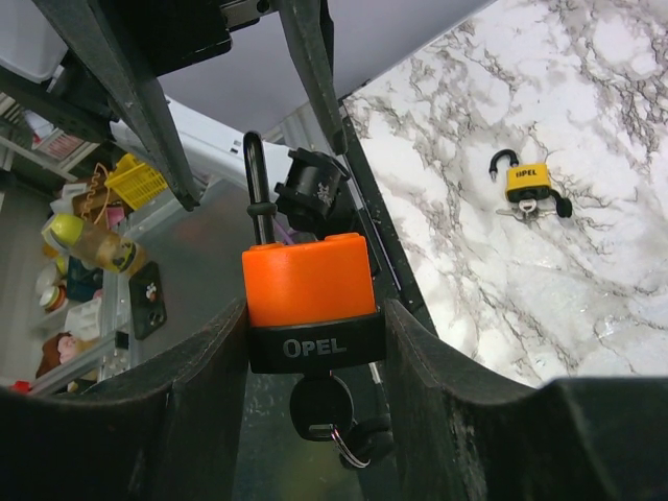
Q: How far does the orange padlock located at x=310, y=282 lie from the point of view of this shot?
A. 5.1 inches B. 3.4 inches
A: A
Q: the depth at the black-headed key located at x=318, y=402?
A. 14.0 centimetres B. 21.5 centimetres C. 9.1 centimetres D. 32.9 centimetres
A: A
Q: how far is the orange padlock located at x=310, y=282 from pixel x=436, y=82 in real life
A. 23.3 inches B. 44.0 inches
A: A
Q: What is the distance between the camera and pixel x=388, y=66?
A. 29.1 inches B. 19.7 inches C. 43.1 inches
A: A
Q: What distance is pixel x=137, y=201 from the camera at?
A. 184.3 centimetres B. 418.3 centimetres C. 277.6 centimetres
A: A
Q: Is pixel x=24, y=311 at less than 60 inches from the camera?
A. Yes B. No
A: B
